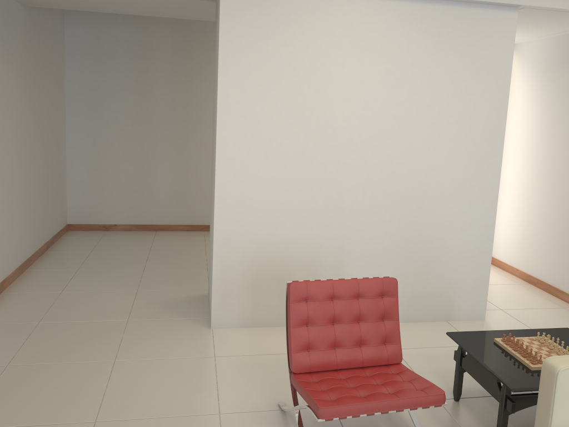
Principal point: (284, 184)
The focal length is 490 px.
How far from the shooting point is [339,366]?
111 inches

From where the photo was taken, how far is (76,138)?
6903 millimetres

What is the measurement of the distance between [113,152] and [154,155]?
0.57 metres

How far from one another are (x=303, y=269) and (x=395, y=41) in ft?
6.61

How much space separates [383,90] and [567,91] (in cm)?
243

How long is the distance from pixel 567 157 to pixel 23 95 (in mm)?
5704

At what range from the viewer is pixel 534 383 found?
2.61 metres

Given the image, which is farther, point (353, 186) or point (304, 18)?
point (353, 186)

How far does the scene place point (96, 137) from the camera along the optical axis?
695 cm

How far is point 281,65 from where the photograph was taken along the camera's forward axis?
12.6 ft

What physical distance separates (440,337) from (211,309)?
1917 millimetres

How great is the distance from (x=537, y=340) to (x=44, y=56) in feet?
18.9

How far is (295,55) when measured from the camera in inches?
152

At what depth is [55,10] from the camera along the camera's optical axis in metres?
6.22

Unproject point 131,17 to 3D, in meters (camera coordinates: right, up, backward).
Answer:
(-2.12, 2.31, -6.81)

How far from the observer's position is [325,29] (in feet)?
12.7

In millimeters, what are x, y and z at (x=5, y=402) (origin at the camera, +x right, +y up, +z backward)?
(-1660, -1298, -2925)

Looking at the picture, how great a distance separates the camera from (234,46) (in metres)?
3.77

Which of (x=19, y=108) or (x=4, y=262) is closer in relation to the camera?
(x=4, y=262)

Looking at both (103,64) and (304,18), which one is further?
(103,64)

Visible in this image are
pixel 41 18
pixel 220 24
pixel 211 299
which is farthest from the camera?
pixel 41 18

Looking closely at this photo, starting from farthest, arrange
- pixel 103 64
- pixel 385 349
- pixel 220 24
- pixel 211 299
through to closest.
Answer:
pixel 103 64 > pixel 211 299 > pixel 220 24 > pixel 385 349

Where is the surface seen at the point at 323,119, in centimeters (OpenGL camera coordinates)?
(32, 52, -398)
